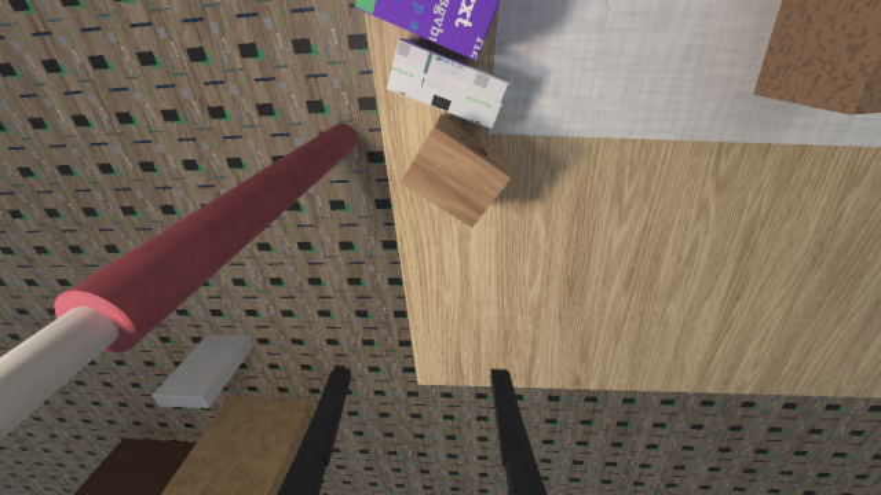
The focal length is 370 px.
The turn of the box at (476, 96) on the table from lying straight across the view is 19°.
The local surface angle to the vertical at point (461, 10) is 90°.
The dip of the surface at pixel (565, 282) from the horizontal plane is 0°.
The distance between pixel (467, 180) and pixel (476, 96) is 5.7cm.
